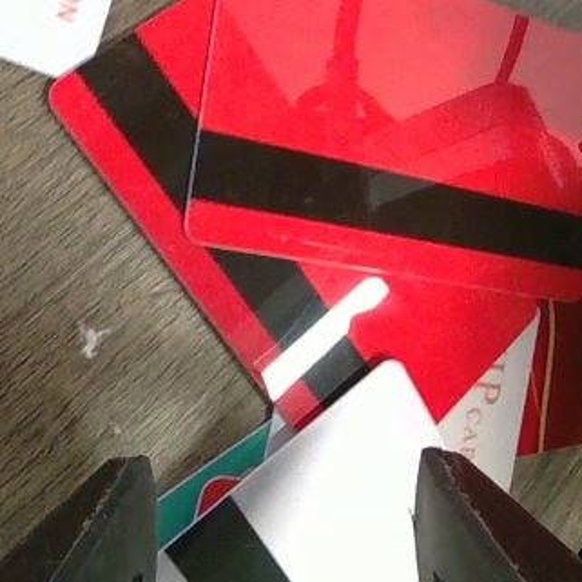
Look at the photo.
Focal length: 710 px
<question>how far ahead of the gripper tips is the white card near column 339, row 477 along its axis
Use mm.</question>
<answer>21 millimeters</answer>
